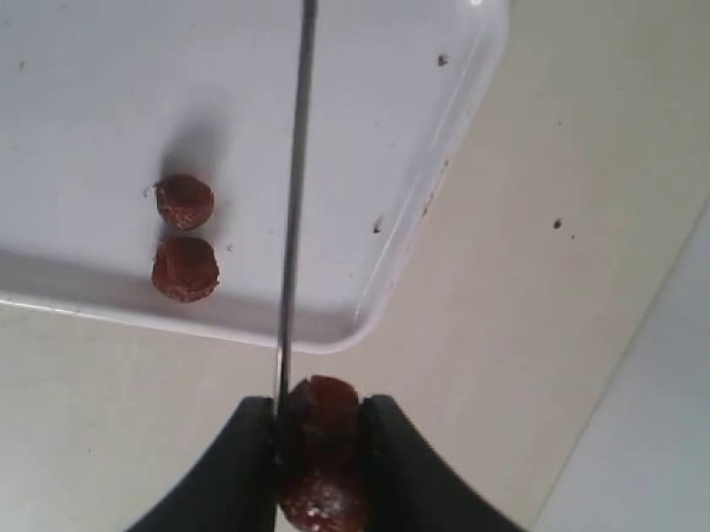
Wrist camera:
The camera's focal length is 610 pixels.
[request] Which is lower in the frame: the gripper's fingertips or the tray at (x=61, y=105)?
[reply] the gripper's fingertips
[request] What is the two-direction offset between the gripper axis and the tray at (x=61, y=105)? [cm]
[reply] 9.3 left; 5.2 up
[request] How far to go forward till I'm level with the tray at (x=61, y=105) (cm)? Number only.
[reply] 13.4
